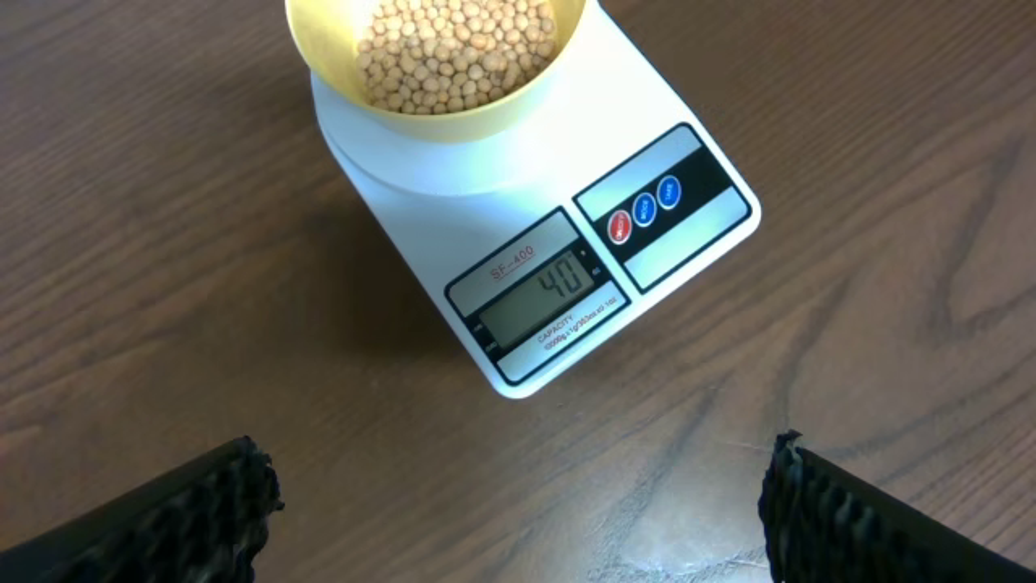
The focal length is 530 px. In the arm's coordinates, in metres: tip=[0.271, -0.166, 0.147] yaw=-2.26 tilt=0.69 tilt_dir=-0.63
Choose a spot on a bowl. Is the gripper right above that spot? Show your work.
Bowl: pixel (329, 23)
Going straight down, the gripper lands at: (535, 441)
Gap right in the image ≈ -0.083 m
Gap up in the image ≈ 0.166 m
Image right, in the arm's axes = (cos(yaw), sin(yaw)) = (cos(-2.26), sin(-2.26)) = (-0.636, -0.772)
Image up, in the arm's axes = (-sin(yaw), cos(yaw)) = (0.772, -0.636)
Move = gap right · image right + gap up · image up = -0.083 · (-0.636, -0.772) + 0.166 · (0.772, -0.636) = (0.181, -0.041) m
Goal = tip + move = (0.271, -0.166) + (0.181, -0.041) = (0.452, -0.207) m
Length of the move = √(0.181² + (-0.041)²) = 0.186 m
Lined up (within 0.02 m)? 0.186 ≥ 0.02, so no
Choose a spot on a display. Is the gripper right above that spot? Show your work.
Display: pixel (559, 284)
Going straight down, the gripper lands at: (535, 441)
Gap right in the image ≈ 0.010 m
Gap up in the image ≈ 0.069 m
Image right, in the arm's axes = (cos(yaw), sin(yaw)) = (cos(-2.26), sin(-2.26)) = (-0.636, -0.772)
Image up, in the arm's axes = (-sin(yaw), cos(yaw)) = (0.772, -0.636)
Move = gap right · image right + gap up · image up = 0.010 · (-0.636, -0.772) + 0.069 · (0.772, -0.636) = (0.047, -0.052) m
Goal = tip + move = (0.271, -0.166) + (0.047, -0.052) = (0.318, -0.218) m
Length of the move = √(0.047² + (-0.052)²) = 0.070 m
Lined up (within 0.02 m)? 0.070 ≥ 0.02, so no
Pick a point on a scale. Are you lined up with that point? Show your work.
Scale: pixel (556, 219)
Going straight down, the gripper lands at: (535, 441)
Gap right in the image ≈ 0.009 m
Gap up in the image ≈ 0.099 m
Image right, in the arm's axes = (cos(yaw), sin(yaw)) = (cos(-2.26), sin(-2.26)) = (-0.636, -0.772)
Image up, in the arm's axes = (-sin(yaw), cos(yaw)) = (0.772, -0.636)
Move = gap right · image right + gap up · image up = 0.009 · (-0.636, -0.772) + 0.099 · (0.772, -0.636) = (0.071, -0.070) m
Goal = tip + move = (0.271, -0.166) + (0.071, -0.070) = (0.342, -0.236) m
Length of the move = √(0.071² + (-0.070)²) = 0.100 m
Lined up (within 0.02 m)? 0.100 ≥ 0.02, so no
